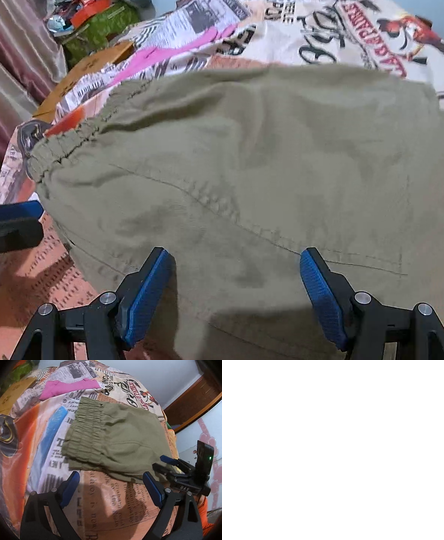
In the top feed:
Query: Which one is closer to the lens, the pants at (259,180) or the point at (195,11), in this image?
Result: The pants at (259,180).
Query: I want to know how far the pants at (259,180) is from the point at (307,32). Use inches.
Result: 12 inches.
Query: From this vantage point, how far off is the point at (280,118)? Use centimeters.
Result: 18 centimeters.
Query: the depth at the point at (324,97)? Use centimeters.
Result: 19 centimeters.
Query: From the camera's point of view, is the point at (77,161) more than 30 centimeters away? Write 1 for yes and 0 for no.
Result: 0
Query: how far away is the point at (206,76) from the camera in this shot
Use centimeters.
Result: 23 centimeters.
